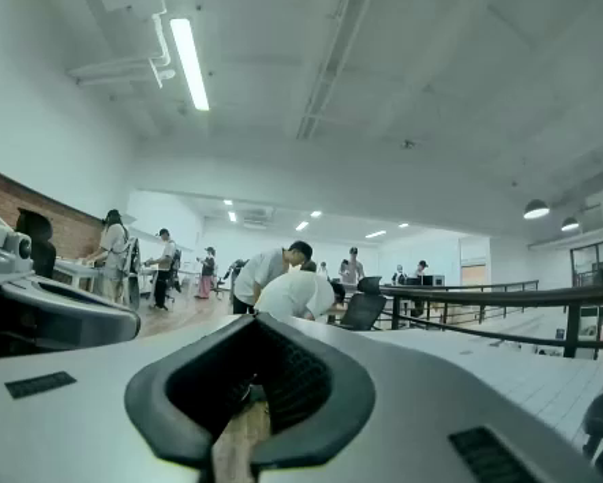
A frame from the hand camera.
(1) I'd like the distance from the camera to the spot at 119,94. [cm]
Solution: 180.6
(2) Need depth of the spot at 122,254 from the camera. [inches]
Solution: 68.8
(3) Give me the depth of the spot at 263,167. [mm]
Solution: 3239
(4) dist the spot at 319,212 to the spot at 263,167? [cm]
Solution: 119.9
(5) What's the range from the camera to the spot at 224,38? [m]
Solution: 1.547
